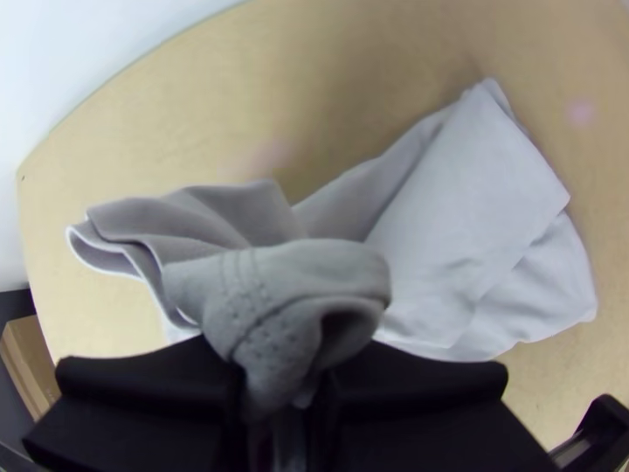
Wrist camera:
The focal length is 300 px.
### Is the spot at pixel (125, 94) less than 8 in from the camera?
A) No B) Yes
A

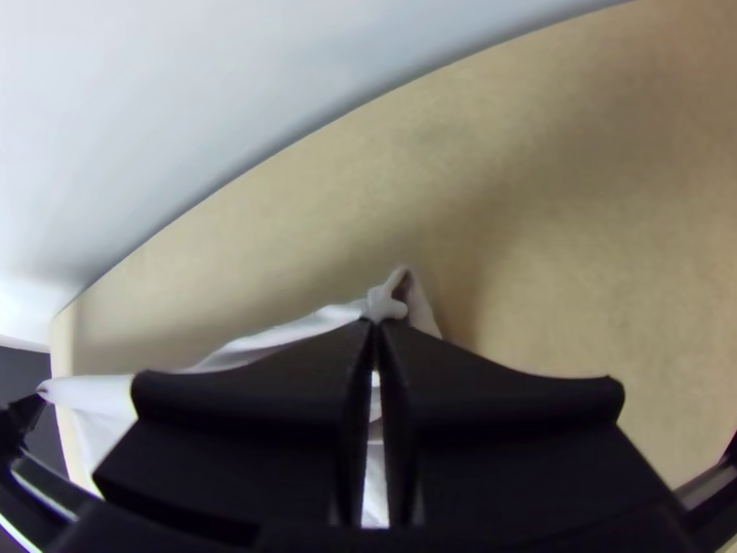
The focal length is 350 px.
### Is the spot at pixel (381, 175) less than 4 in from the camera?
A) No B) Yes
A

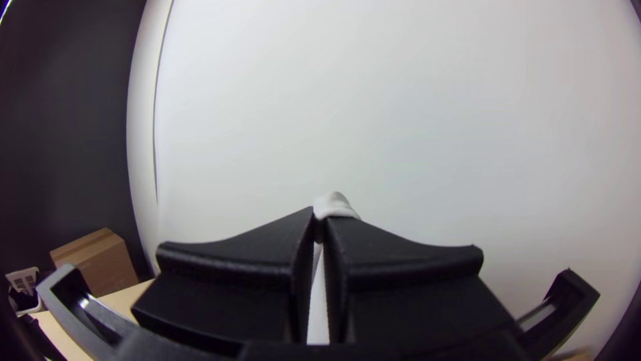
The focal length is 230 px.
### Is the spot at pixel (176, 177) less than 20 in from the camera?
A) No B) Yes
A

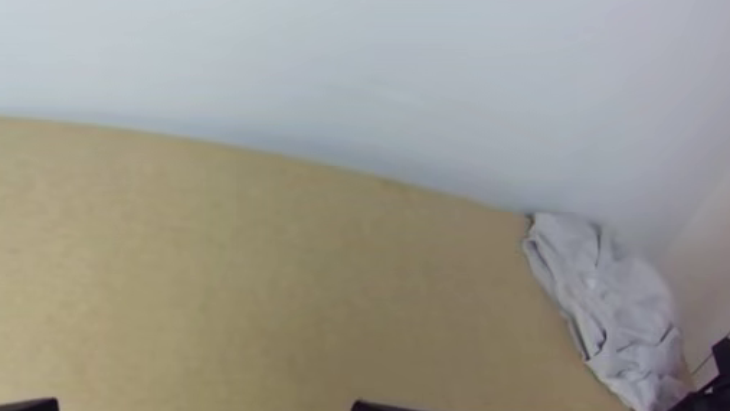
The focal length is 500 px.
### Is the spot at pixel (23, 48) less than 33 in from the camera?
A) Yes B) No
A

